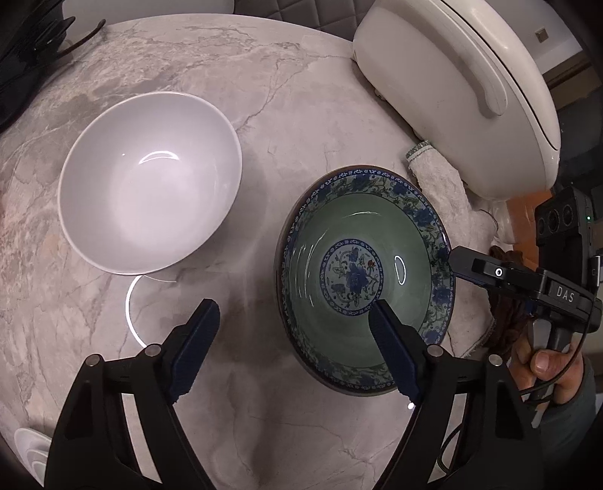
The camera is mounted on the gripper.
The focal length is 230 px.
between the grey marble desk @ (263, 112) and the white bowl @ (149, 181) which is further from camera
grey marble desk

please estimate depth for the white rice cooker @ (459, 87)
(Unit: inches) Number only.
5.3

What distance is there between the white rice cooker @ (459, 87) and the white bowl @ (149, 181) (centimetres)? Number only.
27.3

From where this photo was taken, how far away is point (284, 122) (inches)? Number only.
7.3

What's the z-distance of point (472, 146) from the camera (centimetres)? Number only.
17.2

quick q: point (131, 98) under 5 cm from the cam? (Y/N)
N.

